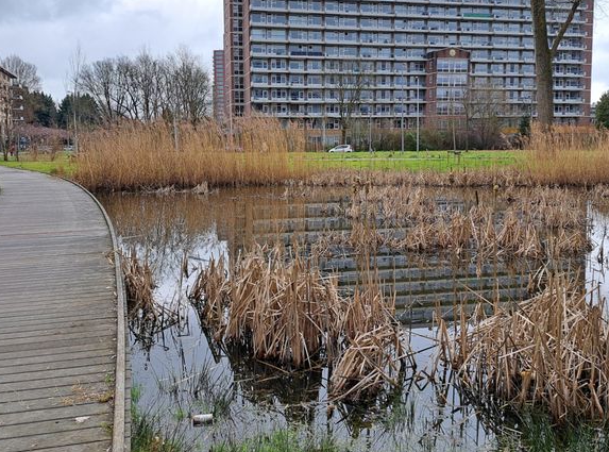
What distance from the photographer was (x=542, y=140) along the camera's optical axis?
54.4ft

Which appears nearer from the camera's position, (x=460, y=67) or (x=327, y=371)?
(x=327, y=371)

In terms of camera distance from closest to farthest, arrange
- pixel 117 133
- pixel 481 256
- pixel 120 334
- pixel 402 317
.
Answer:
pixel 120 334 < pixel 402 317 < pixel 481 256 < pixel 117 133

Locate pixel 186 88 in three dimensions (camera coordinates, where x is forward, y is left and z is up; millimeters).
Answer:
(53274, 10433, 12122)

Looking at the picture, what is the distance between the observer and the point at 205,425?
3575mm

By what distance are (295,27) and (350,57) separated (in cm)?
784

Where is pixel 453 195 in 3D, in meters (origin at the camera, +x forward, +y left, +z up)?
(15.11, -3.67, 0.77)

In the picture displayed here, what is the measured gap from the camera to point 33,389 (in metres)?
3.21

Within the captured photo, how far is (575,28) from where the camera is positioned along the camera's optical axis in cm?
7882

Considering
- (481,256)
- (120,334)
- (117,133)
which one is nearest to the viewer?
(120,334)

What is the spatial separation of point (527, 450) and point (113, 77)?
63.5 metres

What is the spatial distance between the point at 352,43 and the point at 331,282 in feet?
246

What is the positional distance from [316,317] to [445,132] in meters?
44.1

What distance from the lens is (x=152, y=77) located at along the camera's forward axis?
5995cm

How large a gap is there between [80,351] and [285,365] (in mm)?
1480

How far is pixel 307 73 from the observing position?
242 feet

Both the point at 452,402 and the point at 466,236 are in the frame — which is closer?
the point at 452,402

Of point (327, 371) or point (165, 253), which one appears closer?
point (327, 371)

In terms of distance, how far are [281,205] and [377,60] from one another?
217 ft

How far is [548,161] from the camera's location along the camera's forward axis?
16.4m

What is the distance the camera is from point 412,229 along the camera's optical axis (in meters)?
8.95

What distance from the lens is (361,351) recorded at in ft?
13.3

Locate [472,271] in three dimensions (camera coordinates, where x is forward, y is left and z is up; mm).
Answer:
(7269, -1981, -536)
